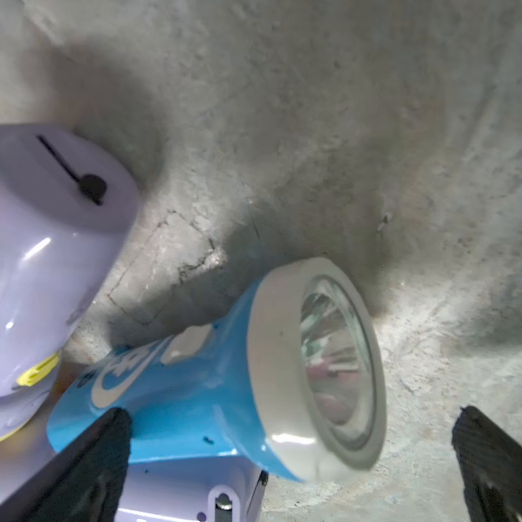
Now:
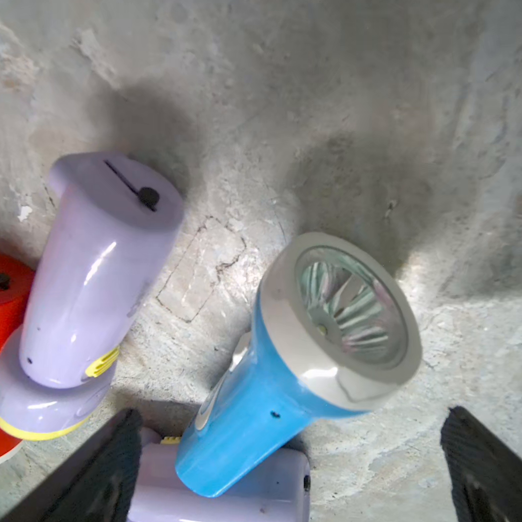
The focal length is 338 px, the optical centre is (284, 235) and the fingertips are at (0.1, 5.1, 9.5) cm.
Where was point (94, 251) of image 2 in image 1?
[17, 253]
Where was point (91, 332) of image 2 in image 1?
[20, 340]
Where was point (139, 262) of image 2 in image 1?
[78, 266]
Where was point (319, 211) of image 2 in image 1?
[302, 217]
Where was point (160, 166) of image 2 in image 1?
[113, 146]
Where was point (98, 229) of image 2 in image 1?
[22, 226]
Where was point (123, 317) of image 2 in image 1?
[61, 325]
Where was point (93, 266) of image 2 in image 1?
[18, 270]
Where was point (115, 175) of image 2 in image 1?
[50, 155]
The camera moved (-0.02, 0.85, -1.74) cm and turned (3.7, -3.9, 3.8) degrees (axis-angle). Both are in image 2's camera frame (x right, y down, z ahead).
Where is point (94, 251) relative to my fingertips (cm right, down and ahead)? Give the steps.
Same point in image 1: (17, 253)
Lens distortion: small
With the camera's turn undone = (17, 253) rotated by (-3.7, 3.9, -3.8) degrees = (53, 290)
Parallax in x = 53 - 94 = -41 px
Pixels from centre = 53 - 284 = -231 px
Depth = (focal length · move right - pixels from centre · move ahead) / parallax = (338 · (-0.02) - (-231) · (-1.74)) / (-41) = (-6.76 - 401.94) / (-41) = -408.7 / (-41) = 10.0 cm
Right of the camera = (x - centre x) · depth / focal length = (94 - 284) · 10.0 / 338 = -5.6 cm
Down from the camera = (y - centre y) · depth / focal length = (251 - 235) · 10.0 / 338 = 0.5 cm
From the fingertips = (right, down, depth) - fingertips = (-5.6, 0.5, 10.0) - (0.1, 5.1, 9.5) = (-5.7, -4.6, 0.5) cm
Would closing now pinch that exact spot? no
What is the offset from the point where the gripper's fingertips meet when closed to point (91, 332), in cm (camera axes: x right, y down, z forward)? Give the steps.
Same point in image 1: (20, 340)
Lens distortion: small
With the camera's turn undone = (20, 340) rotated by (-3.7, 3.9, -3.8) degrees = (58, 375)
Parallax in y = 375 - 332 = 43 px
Pixels from centre = 375 - 235 = 140 px
Depth = (focal length · move down - pixels from centre · move ahead) / parallax = (338 · 0.85 - 140 · (-1.74)) / 43 = (287.3 - (-243.6)) / 43 = 530.9 / 43 = 12.3 cm
Right of the camera ≈ -7.1 cm
Down from the camera ≈ 3.3 cm
From the fingertips = (right, down, depth) - fingertips = (-7.1, 3.3, 12.3) - (0.1, 5.1, 9.5) = (-7.2, -1.8, 2.8) cm
Would closing now pinch that exact spot? no
